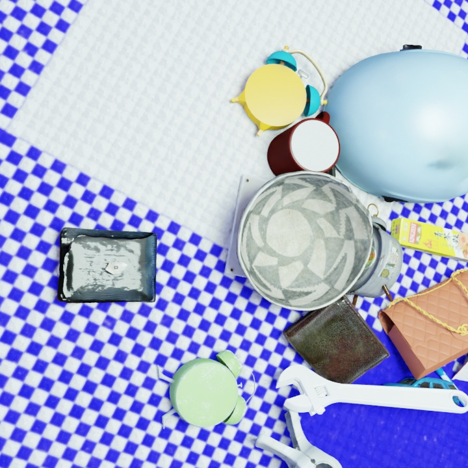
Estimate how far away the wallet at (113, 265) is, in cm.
72.2
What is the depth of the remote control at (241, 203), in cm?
80.2
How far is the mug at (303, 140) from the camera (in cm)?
80.2
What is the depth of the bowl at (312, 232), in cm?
77.6
